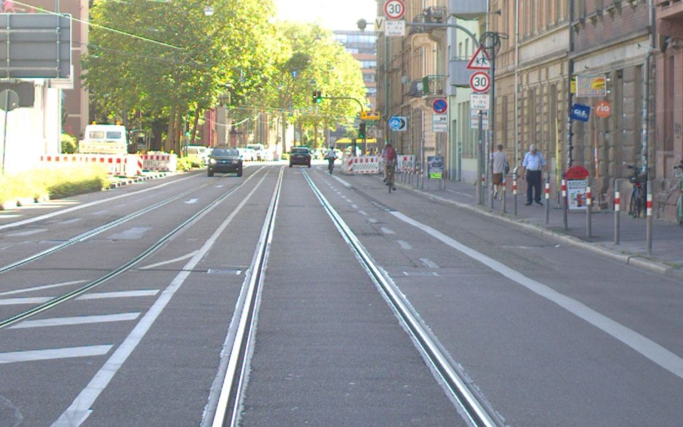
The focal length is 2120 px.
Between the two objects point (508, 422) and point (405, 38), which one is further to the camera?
point (405, 38)

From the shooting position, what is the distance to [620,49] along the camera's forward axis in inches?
2083

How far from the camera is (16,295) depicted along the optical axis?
2021 centimetres

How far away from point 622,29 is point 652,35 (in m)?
4.76

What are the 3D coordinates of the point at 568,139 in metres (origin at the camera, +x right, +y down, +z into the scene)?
(6.78, -2.21, 63.44)

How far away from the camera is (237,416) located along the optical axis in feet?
38.3

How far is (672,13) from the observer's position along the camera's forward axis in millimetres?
45009

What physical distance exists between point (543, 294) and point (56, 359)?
809cm

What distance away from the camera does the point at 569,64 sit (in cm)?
6326

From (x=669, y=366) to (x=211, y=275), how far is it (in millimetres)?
9502

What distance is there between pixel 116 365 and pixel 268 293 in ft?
22.6

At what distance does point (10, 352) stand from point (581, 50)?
45545 millimetres

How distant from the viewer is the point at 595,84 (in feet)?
180

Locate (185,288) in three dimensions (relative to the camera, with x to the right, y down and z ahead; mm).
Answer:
(-1580, 749, 21451)

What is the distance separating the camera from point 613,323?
715 inches

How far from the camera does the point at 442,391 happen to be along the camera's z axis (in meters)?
13.2

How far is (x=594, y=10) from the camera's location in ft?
189

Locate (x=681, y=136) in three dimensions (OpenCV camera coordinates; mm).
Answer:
(7111, -1592, 44404)

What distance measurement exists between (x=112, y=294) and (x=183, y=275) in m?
3.25
